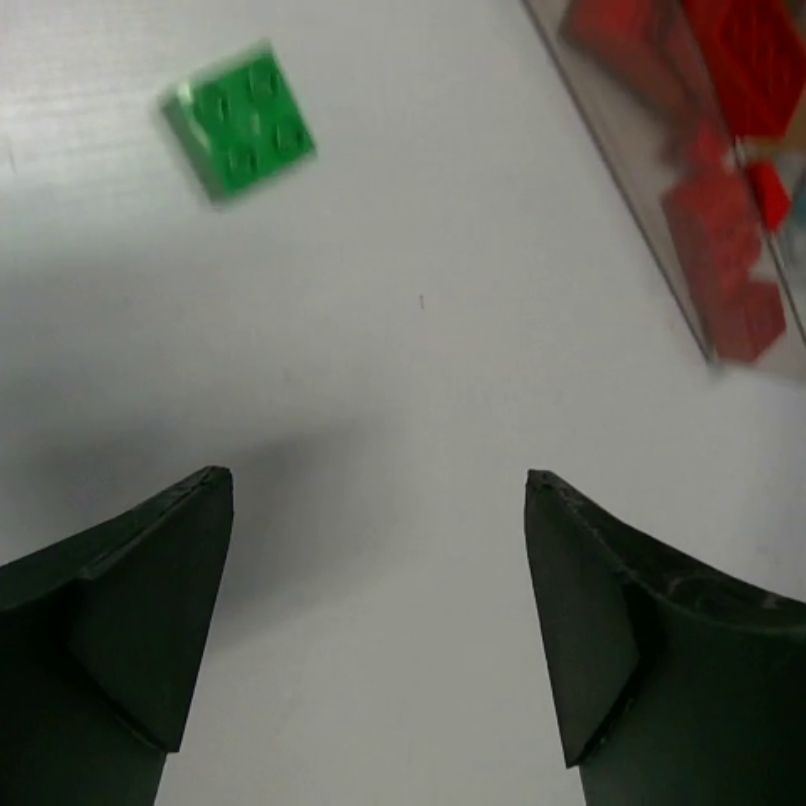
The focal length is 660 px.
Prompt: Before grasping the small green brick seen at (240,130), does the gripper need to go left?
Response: yes

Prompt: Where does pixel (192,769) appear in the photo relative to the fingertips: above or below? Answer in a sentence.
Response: Pixel (192,769) appears below the fingertips in the photo.

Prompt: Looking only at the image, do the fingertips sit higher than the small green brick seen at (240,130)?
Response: No.

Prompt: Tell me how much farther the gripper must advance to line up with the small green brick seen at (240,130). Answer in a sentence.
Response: The remaining forward travel before the fingers are even with the small green brick seen at (240,130) is 94 millimeters.

